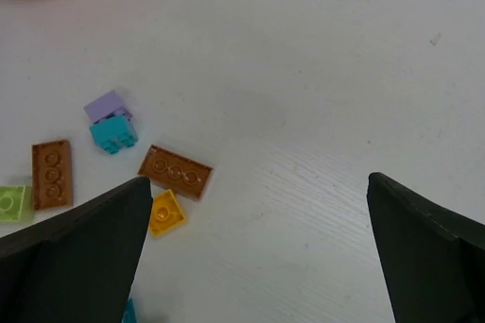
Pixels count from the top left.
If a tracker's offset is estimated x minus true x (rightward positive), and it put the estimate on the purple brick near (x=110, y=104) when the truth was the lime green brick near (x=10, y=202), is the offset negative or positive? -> positive
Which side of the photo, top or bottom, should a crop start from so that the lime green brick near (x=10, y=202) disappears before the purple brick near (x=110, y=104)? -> bottom
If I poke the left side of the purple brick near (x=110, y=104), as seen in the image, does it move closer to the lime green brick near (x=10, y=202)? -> no
